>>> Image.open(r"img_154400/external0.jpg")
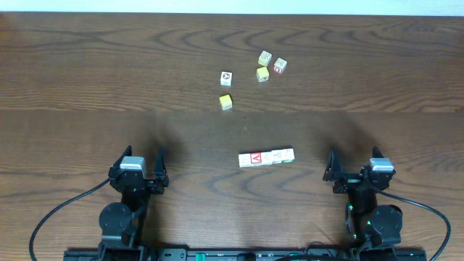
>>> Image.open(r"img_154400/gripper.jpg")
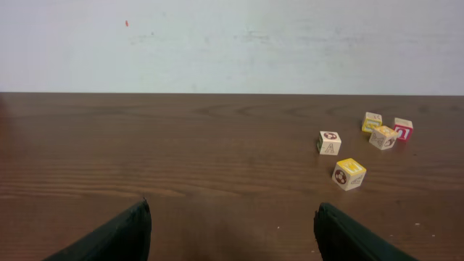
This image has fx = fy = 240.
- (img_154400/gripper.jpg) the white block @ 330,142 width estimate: 3.4 centimeters
